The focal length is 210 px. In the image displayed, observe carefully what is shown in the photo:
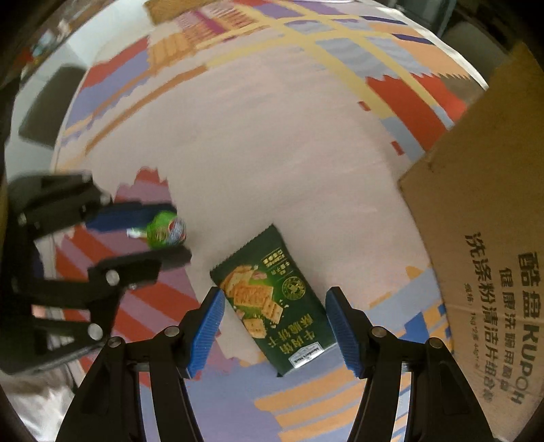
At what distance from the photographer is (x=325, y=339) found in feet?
0.353

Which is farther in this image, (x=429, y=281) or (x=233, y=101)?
(x=233, y=101)

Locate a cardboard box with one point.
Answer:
(482, 238)

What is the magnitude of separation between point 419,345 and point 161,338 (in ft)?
0.352

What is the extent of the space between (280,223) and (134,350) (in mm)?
106

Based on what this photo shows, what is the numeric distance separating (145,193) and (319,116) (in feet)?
0.493

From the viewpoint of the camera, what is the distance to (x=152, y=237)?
119mm

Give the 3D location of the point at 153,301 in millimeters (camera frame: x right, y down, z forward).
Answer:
(-87, 48, 126)

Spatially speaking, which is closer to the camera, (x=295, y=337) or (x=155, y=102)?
(x=295, y=337)

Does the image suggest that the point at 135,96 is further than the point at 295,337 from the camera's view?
Yes

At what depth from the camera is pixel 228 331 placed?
11.8 cm

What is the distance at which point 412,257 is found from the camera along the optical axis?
118 millimetres

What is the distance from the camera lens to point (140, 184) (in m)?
0.144

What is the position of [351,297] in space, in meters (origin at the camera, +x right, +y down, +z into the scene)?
(0.046, 0.039, 0.118)

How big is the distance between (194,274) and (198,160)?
8.3cm

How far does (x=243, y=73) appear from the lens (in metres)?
0.161

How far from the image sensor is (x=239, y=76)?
6.31 inches

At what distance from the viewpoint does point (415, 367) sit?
0.187 ft
